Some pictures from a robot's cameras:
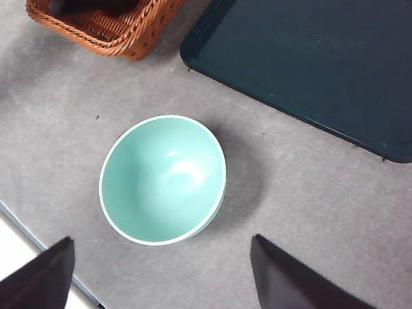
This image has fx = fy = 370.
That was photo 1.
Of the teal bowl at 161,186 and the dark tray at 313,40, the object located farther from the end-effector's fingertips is the dark tray.
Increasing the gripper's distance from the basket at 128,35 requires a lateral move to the right.
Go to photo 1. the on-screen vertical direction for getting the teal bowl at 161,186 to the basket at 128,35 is up
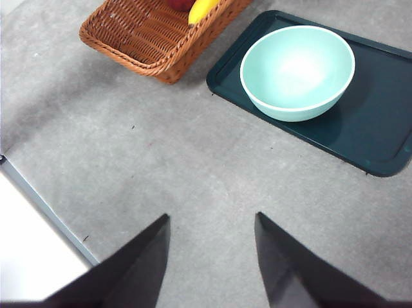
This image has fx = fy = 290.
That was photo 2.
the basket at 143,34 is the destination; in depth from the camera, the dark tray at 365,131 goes farther
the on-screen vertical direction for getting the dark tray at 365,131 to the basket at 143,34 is up
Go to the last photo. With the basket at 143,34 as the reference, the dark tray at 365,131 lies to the right in the picture.
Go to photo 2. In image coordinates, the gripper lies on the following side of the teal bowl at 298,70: left.
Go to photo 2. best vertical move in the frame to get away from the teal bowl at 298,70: down
